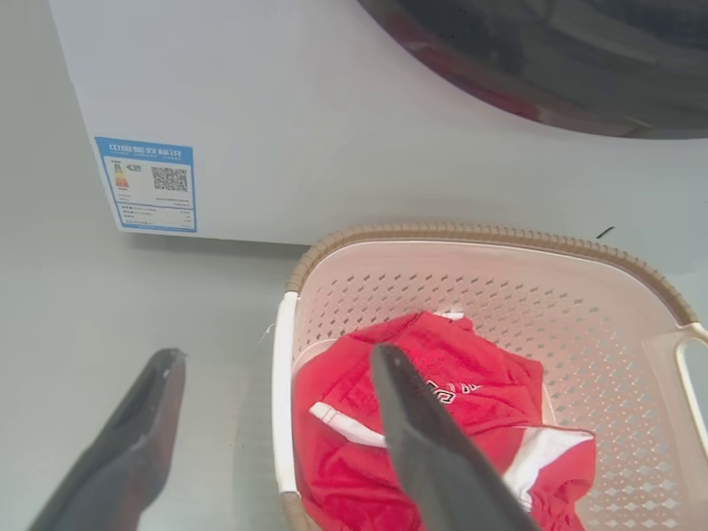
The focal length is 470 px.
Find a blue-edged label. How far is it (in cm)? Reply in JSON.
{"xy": [148, 169], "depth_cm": 35.6}
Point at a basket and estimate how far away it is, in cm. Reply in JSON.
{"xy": [570, 303], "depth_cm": 38.5}
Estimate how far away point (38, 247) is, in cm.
45.4
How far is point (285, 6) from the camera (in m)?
0.236
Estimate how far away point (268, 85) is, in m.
0.283
